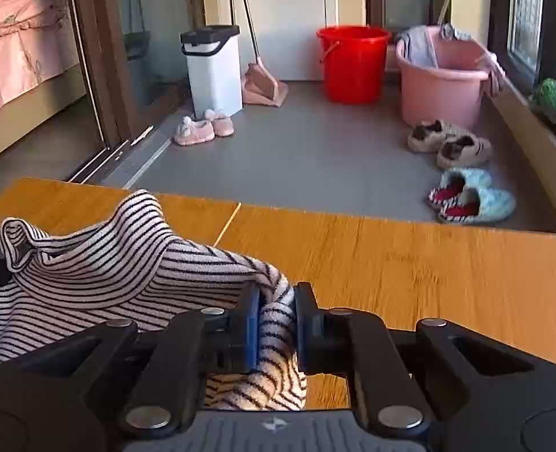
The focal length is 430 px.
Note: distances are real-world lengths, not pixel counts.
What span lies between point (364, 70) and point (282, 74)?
0.528 m

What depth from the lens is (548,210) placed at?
106.4 cm

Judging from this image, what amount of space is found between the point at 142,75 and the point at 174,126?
0.285 m

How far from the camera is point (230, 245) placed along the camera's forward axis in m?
0.314

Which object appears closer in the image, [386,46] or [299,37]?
[386,46]

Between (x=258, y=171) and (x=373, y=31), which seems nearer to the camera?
(x=258, y=171)

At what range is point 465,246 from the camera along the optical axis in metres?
0.292

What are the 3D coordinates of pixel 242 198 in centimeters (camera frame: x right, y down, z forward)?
(-10.8, -8.3, 131.7)

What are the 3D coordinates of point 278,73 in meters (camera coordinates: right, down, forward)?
(0.002, -0.793, 2.143)

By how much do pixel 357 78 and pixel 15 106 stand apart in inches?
61.04

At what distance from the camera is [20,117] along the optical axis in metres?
1.675

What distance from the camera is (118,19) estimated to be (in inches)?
51.90

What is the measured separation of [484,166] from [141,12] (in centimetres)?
174.2

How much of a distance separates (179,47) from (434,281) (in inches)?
83.94

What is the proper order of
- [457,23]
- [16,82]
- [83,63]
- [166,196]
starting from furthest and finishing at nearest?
[457,23]
[16,82]
[83,63]
[166,196]

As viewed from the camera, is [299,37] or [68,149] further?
[299,37]

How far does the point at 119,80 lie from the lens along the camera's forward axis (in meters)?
1.406

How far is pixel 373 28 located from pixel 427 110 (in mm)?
582

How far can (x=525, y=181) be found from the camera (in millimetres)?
1205

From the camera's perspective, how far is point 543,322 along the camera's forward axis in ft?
0.746

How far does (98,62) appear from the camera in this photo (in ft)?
4.407

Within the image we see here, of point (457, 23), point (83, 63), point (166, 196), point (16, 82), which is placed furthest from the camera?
point (457, 23)

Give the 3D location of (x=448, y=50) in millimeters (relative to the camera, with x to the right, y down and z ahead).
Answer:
(757, -758, 1669)
